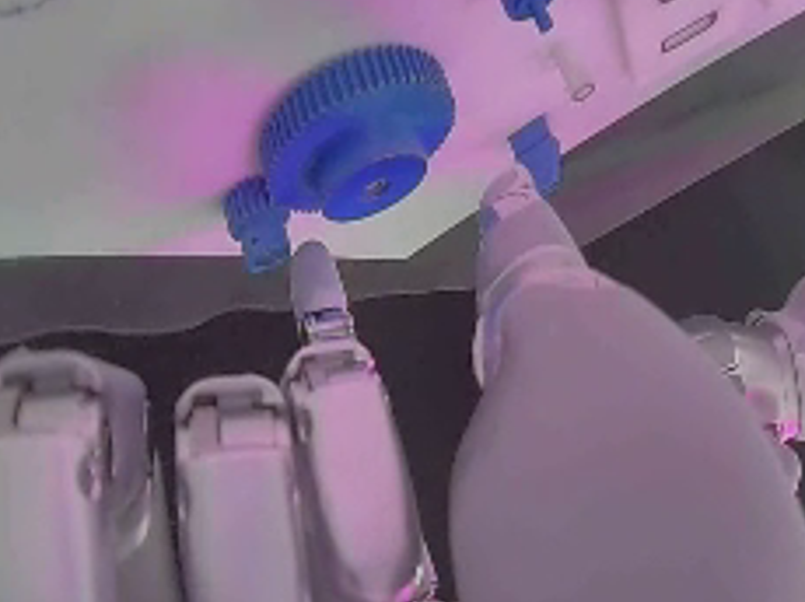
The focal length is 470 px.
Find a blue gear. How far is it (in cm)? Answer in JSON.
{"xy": [362, 127], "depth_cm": 12.3}
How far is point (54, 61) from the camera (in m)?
0.07
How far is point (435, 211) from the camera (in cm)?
25.8
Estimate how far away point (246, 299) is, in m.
0.24
